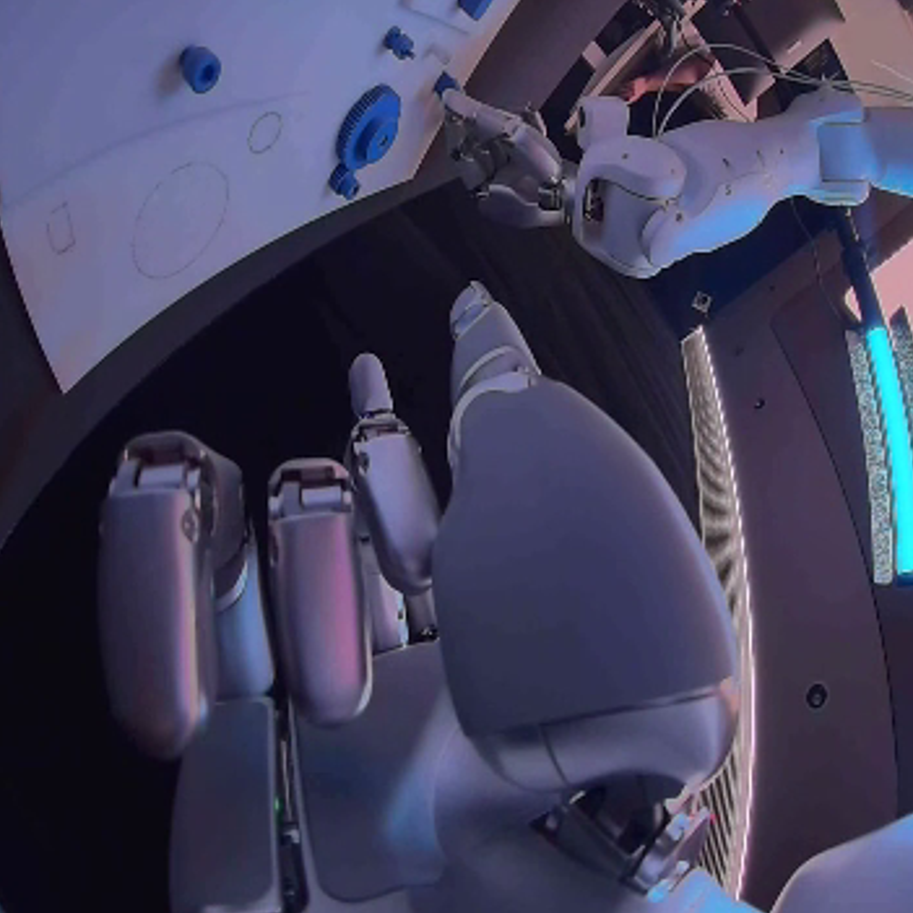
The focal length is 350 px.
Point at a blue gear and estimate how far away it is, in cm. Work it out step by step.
Pixel: (370, 128)
Edges: (351, 166), (389, 89)
Size in the image = sqrt((389 - 351)**2 + (166 - 89)**2) = 86 px
Actual size ~ 5.6 cm
Depth = focal length * actual size / size in the image = 350 * 5.6 / 86 = 22.8 cm
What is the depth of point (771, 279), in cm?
216.1
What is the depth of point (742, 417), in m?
1.704
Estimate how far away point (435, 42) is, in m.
0.214
